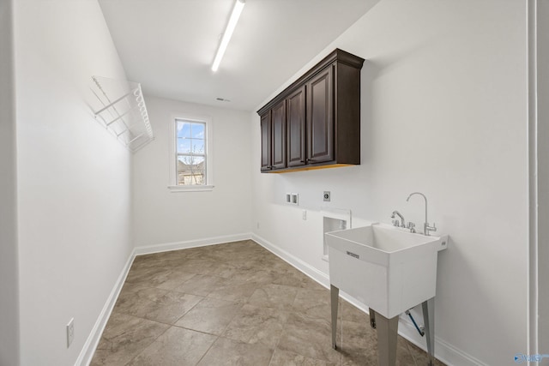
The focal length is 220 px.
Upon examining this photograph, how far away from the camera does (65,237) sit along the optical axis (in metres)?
1.24

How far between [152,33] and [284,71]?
1639 mm

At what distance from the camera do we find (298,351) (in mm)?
1609

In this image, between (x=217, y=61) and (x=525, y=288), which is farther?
(x=217, y=61)

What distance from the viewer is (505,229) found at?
1.26 meters

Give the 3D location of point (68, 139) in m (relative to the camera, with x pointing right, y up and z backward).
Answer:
(-1.22, 0.26, -1.29)

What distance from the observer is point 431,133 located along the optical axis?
1602mm

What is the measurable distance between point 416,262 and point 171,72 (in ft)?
11.6

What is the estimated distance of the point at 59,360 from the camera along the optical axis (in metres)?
1.16

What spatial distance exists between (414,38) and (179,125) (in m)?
3.88

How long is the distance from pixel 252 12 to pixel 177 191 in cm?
320

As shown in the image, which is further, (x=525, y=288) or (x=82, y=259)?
(x=82, y=259)

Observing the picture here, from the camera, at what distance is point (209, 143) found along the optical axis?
4.41 metres

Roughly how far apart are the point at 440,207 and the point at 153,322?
8.33 ft

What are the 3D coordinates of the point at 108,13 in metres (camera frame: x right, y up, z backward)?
(-1.52, 1.56, -2.01)

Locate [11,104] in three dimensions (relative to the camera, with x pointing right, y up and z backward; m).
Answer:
(-0.98, 0.30, -0.82)

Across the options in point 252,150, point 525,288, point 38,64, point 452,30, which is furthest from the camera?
point 252,150

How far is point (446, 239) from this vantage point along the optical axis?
1.50 meters

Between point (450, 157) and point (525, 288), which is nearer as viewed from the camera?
point (525, 288)

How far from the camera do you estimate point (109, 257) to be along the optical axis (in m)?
2.15

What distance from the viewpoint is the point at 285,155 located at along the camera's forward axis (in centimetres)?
279

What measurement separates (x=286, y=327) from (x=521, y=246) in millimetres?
1683

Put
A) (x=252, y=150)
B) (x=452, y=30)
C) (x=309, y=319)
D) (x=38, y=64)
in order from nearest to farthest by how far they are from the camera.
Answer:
(x=38, y=64), (x=452, y=30), (x=309, y=319), (x=252, y=150)
